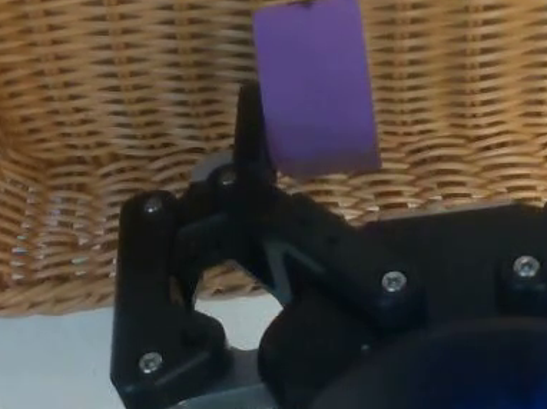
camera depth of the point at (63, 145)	332 mm
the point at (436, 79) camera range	317 mm
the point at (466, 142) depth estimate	334 mm
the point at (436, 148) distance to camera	334 mm
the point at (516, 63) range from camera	315 mm
